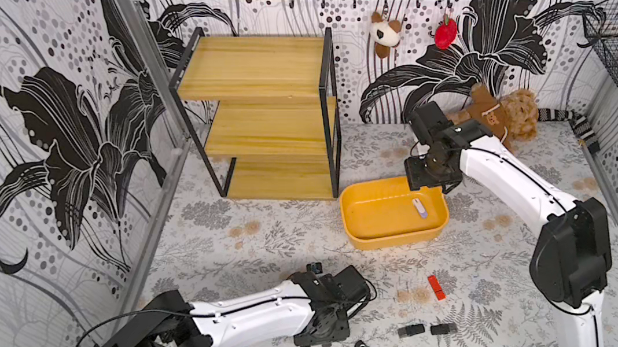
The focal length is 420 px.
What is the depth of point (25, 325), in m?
0.708
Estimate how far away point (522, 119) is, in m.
1.131
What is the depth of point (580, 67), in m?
1.135
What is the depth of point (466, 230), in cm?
101.7
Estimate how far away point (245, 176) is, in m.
1.113
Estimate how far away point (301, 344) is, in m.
0.763
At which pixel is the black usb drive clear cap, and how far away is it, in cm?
(403, 332), 86.1 cm
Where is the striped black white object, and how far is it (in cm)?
(580, 124), 123.1 cm
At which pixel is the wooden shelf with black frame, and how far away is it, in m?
(276, 97), 0.807 m
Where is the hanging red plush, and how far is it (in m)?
(446, 33), 0.963 m
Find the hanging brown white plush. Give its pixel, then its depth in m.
(385, 34), 0.963 m
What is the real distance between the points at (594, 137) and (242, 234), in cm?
101.9
